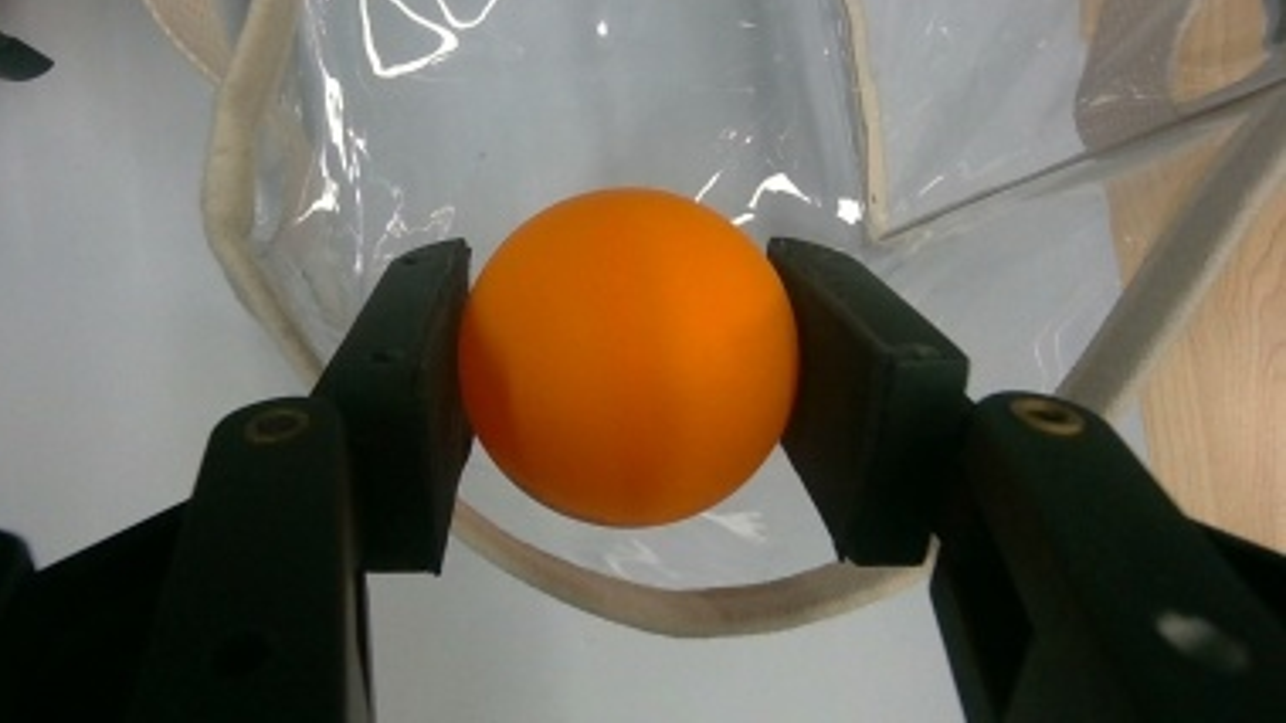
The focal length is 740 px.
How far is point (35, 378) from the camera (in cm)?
30.3
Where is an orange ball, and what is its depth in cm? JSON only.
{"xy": [629, 327], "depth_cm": 8.5}
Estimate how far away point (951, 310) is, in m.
0.312
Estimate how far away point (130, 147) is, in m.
0.307
